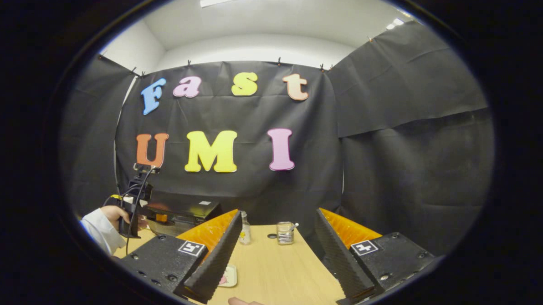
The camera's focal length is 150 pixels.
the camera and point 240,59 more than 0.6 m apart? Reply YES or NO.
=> YES
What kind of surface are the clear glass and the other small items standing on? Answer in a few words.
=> A light wooden table
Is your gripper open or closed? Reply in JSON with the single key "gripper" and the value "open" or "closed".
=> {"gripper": "open"}
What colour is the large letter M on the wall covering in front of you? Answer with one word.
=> Yellow
